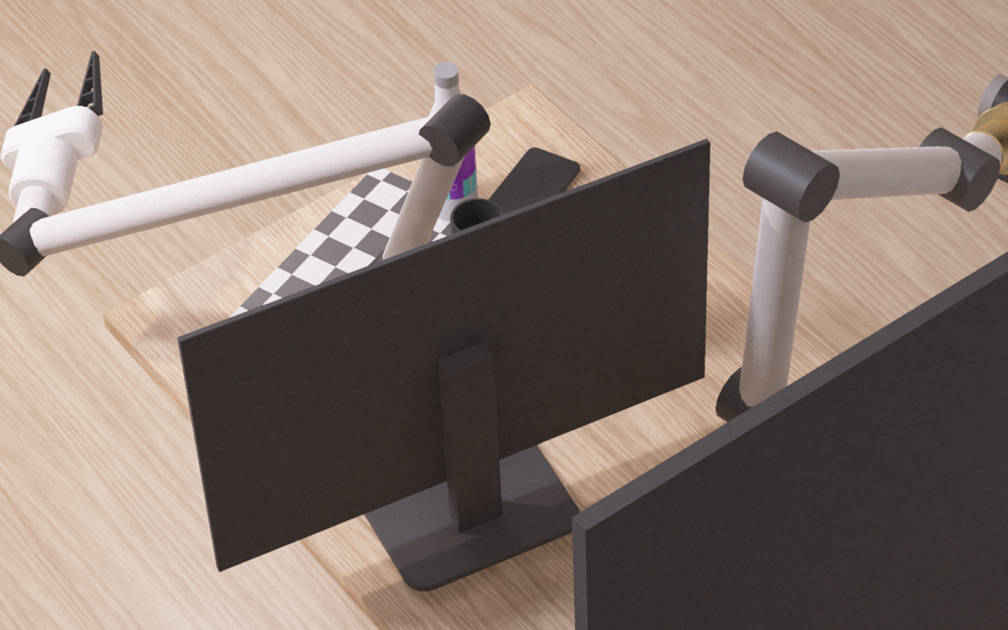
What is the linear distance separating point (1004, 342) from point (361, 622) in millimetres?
1448

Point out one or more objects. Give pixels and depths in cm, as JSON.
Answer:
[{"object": "monitor", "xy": [453, 376], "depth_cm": 314.3}]

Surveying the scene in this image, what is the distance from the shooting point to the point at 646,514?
268.5 centimetres

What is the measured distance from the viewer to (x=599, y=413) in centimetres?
335.2

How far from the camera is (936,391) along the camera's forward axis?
2.891 meters

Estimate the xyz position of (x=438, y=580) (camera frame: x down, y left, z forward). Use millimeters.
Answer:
(299, 74, 3290)

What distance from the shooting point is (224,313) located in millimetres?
3595

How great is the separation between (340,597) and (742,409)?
101.7cm

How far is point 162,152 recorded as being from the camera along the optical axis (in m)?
4.785

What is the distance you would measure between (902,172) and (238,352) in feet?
2.519

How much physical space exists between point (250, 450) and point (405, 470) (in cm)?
21.9

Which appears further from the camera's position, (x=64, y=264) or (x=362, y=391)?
(x=64, y=264)

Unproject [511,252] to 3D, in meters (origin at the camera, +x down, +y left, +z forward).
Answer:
(-0.066, -0.008, 3.093)

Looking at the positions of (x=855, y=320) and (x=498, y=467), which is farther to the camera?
(x=855, y=320)

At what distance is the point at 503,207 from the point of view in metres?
3.689

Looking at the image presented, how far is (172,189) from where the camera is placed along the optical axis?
3.355 metres

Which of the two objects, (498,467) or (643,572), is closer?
(643,572)

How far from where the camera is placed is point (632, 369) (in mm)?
3325
